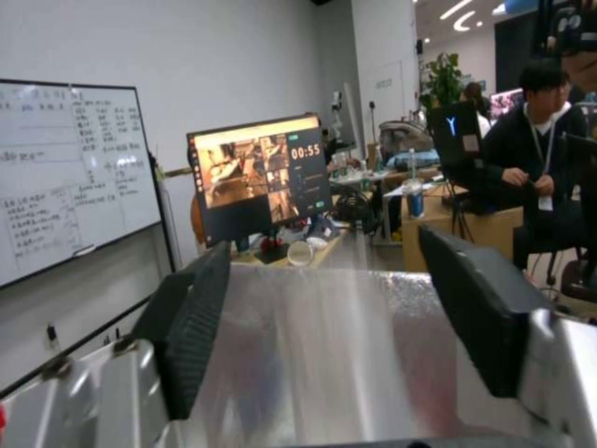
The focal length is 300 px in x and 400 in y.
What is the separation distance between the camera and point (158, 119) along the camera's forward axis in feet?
9.145

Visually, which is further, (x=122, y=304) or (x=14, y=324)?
(x=122, y=304)

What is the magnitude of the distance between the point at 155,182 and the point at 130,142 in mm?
317

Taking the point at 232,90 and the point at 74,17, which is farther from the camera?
the point at 232,90

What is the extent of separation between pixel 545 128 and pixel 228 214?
1838 mm

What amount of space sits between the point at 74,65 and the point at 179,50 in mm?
1066

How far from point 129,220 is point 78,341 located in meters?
0.755

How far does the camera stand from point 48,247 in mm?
1890

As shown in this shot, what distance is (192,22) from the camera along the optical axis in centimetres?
320.3

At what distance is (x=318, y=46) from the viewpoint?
5952 mm

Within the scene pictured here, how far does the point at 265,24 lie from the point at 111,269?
343.6 centimetres

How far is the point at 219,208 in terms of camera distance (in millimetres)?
1264

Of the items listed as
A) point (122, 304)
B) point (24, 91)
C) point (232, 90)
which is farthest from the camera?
point (232, 90)

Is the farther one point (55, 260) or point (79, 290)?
point (79, 290)

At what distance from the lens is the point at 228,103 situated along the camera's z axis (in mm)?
3693

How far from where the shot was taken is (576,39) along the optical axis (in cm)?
56.8

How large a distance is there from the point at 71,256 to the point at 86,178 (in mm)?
414

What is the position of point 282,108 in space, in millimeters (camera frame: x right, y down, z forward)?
(-243, -1433, 4911)

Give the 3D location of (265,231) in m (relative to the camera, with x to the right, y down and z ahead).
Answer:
(-0.139, 0.015, 1.325)

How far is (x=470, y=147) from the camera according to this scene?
1.300m

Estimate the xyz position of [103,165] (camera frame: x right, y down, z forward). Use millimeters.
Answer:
(-1437, -337, 2225)

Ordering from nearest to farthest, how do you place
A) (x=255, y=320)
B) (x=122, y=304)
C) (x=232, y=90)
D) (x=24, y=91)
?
(x=255, y=320) → (x=24, y=91) → (x=122, y=304) → (x=232, y=90)

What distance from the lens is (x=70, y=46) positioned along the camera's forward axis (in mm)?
2148
